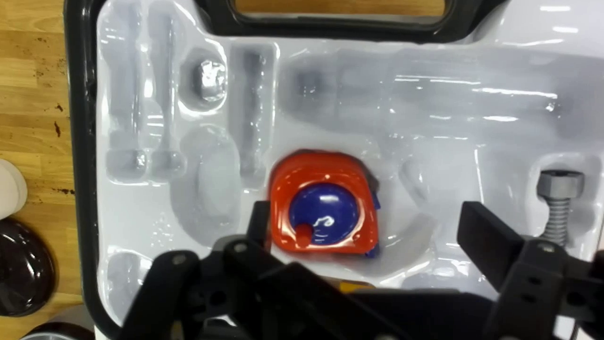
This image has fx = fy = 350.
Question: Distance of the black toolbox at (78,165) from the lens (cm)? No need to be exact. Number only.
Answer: 20

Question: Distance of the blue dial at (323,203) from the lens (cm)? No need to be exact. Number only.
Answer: 17

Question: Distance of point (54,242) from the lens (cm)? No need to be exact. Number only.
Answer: 39

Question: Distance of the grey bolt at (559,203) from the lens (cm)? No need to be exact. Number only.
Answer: 17

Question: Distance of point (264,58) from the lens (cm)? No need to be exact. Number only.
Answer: 17

